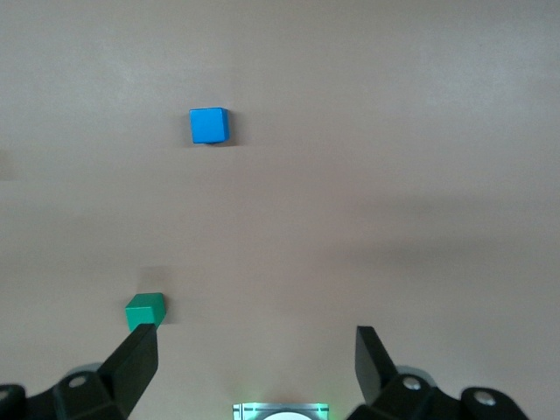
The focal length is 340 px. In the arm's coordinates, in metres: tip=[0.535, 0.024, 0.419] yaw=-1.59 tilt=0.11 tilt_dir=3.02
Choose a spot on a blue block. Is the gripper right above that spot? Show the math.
Blue block: pixel (208, 122)
Going straight down, the gripper lands at: (275, 191)
Offset right in the picture: about -0.096 m
Offset up in the picture: about 0.114 m
Picture right, in the arm's axes = (cos(yaw), sin(yaw)) = (cos(-1.59), sin(-1.59)) = (-0.019, -1.000)
Picture up, in the arm's axes = (-sin(yaw), cos(yaw)) = (1.000, -0.019)
Move = offset right * picture right + offset up * picture up = -0.096 * (-0.019, -1.000) + 0.114 * (1.000, -0.019) = (0.116, 0.094) m
New position = tip + move = (0.535, 0.024) + (0.116, 0.094) = (0.651, 0.118) m
Length of the move = sqrt(0.116^2 + 0.094^2) = 0.149 m
Lined up (within 0.02 m)? 0.149 >= 0.02, so no
